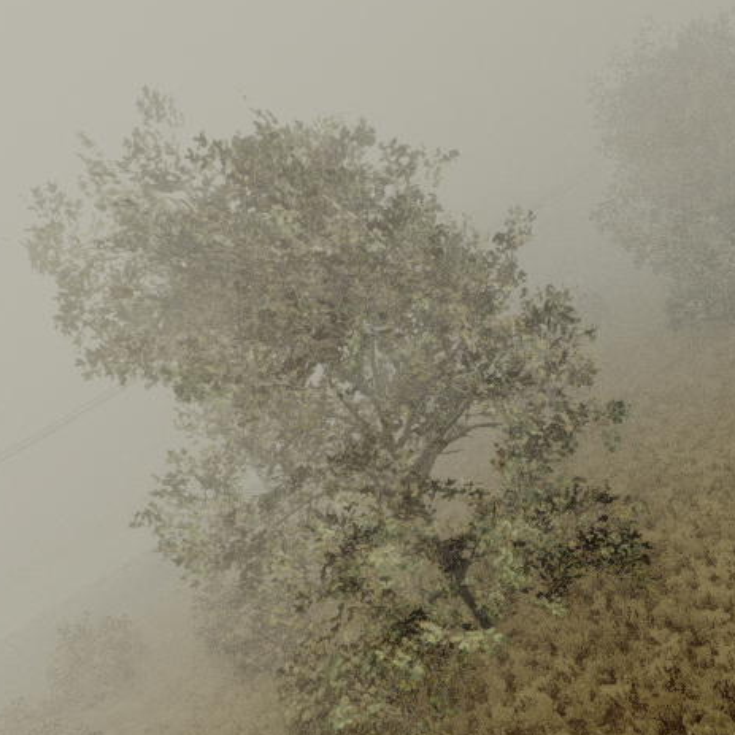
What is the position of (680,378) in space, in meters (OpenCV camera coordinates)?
(14.19, 0.51, 21.80)

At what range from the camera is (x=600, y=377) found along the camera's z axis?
27.0 meters

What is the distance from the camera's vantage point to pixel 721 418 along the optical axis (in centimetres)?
1794

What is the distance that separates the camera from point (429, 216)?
8.39 m

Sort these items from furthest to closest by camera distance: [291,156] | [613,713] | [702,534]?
[702,534], [613,713], [291,156]

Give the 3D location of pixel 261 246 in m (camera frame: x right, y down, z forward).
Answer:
(-1.85, -2.13, 9.37)

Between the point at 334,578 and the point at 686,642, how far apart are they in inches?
309

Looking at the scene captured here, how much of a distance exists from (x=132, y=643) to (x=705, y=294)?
32.2m

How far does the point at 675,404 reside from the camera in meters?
20.6

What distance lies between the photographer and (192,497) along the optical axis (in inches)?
511

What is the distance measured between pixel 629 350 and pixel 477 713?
968 inches

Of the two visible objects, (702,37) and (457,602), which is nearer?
(457,602)

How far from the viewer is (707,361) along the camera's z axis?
22252 mm

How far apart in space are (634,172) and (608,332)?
1139cm

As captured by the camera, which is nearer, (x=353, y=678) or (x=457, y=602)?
(x=353, y=678)

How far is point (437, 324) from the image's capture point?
11.9 metres

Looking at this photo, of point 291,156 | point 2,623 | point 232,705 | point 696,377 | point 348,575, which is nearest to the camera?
point 291,156

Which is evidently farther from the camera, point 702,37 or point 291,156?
point 702,37

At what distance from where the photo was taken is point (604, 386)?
82.6ft

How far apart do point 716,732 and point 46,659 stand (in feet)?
113
